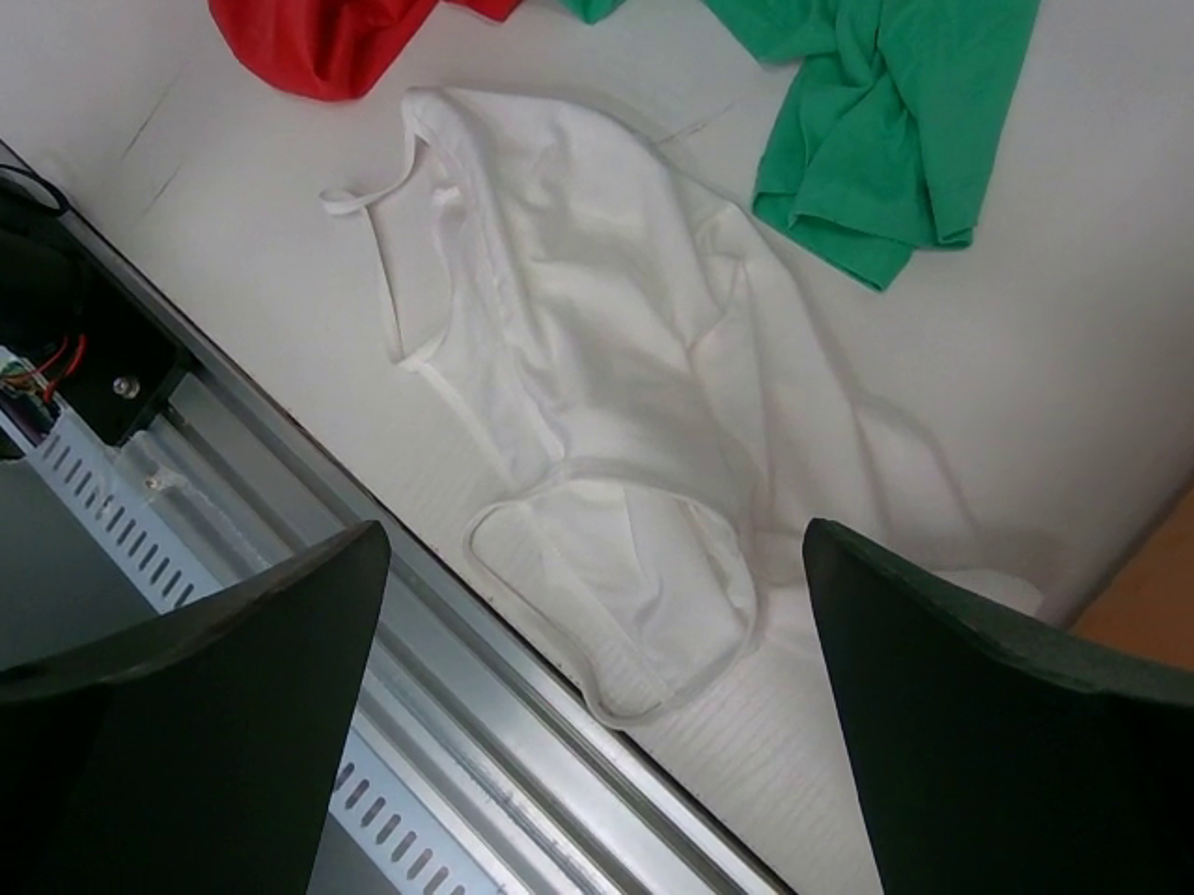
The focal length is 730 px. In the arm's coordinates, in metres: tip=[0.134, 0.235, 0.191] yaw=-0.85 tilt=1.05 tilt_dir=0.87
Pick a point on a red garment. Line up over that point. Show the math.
Red garment: pixel (312, 47)
Going straight down, the gripper lands at: (702, 553)
Offset right in the image ≈ -0.189 m
Offset up in the image ≈ 0.261 m
Image right, in the arm's axes = (cos(yaw), sin(yaw)) = (cos(-0.85), sin(-0.85)) = (0.660, -0.751)
Image up, in the arm's axes = (-sin(yaw), cos(yaw)) = (0.751, 0.660)
Move = offset right * image right + offset up * image up = -0.189 * (0.660, -0.751) + 0.261 * (0.751, 0.660) = (0.071, 0.314) m
Goal = tip + move = (0.134, 0.235) + (0.071, 0.314) = (0.205, 0.549) m
Length of the move = sqrt(0.071^2 + 0.314^2) = 0.322 m
Lined up to begin with (within 0.02 m)? 0.322 >= 0.02, so no
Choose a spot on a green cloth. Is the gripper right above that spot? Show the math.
Green cloth: pixel (877, 163)
Going straight down, the gripper lands at: (702, 553)
Offset right in the image ≈ 0.081 m
Offset up in the image ≈ 0.162 m
Image right, in the arm's axes = (cos(yaw), sin(yaw)) = (cos(-0.85), sin(-0.85)) = (0.660, -0.751)
Image up, in the arm's axes = (-sin(yaw), cos(yaw)) = (0.751, 0.660)
Move = offset right * image right + offset up * image up = 0.081 * (0.660, -0.751) + 0.162 * (0.751, 0.660) = (0.175, 0.046) m
Goal = tip + move = (0.134, 0.235) + (0.175, 0.046) = (0.309, 0.281) m
Length of the move = sqrt(0.175^2 + 0.046^2) = 0.181 m
Lined up (within 0.02 m)? 0.181 >= 0.02, so no
